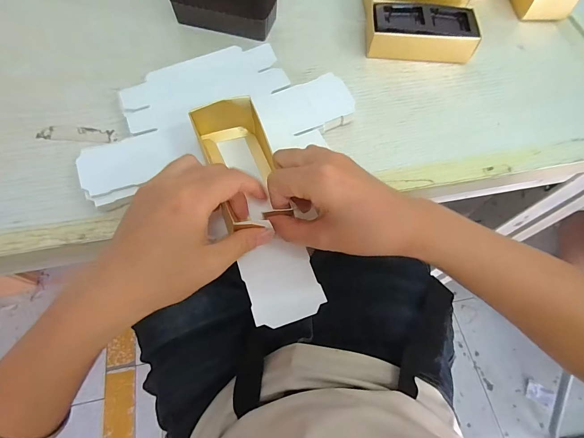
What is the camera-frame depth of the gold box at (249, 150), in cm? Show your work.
Edges: (219, 100), (294, 322)
Real size parallel to the image plane ≈ 18.4 cm
Apparent size = √((294 - 219)² + (322 - 100)²) = 234 px
Focal length ≈ 330 px
Depth = focal length × real size / apparent size = 330 × 18.4 / 234 = 25.9 cm
